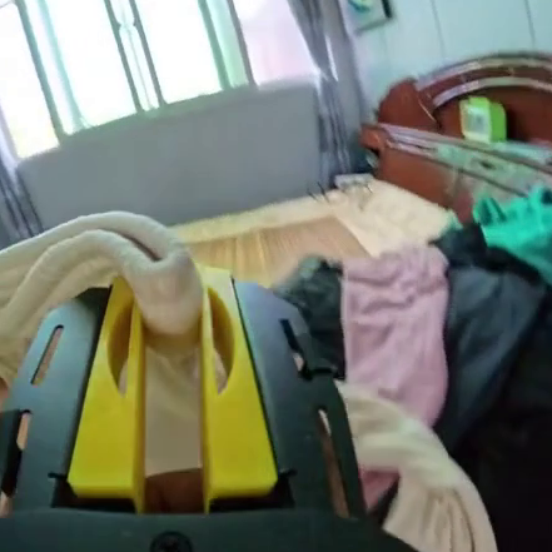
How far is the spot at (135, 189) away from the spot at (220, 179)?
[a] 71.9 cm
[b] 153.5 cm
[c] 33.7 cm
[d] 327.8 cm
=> a
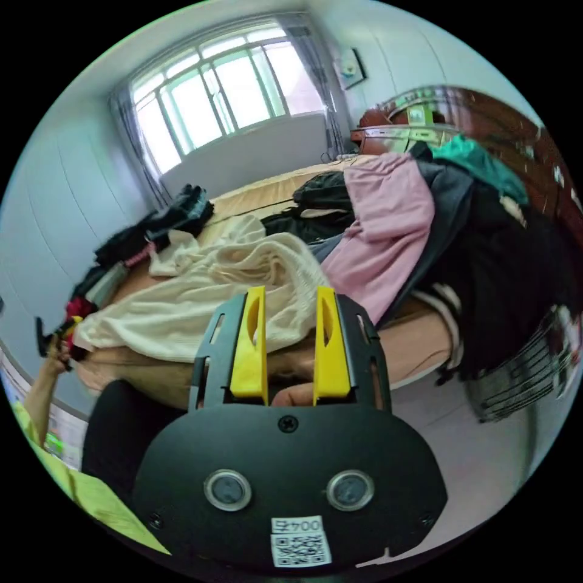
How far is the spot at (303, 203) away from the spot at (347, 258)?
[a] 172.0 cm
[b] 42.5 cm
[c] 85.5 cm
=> b
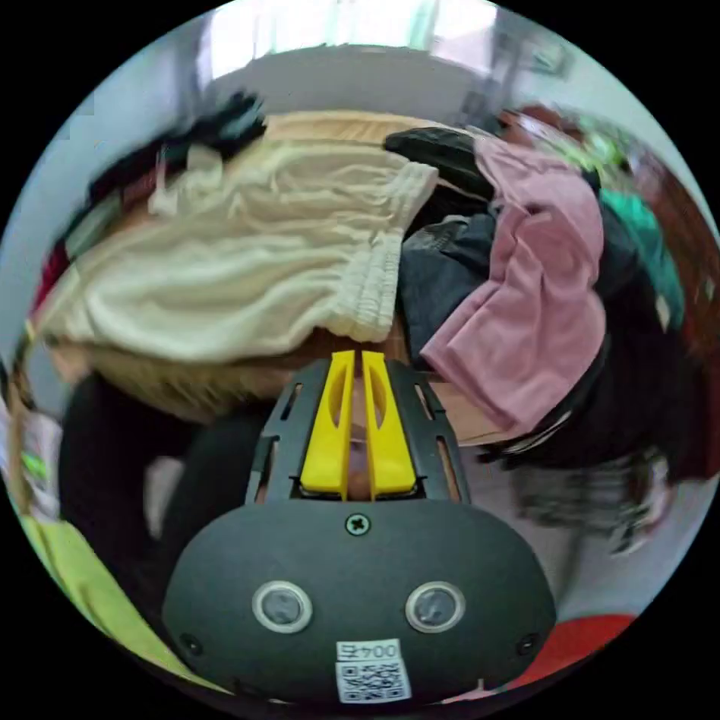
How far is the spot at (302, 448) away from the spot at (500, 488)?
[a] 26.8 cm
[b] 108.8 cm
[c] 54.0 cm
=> b
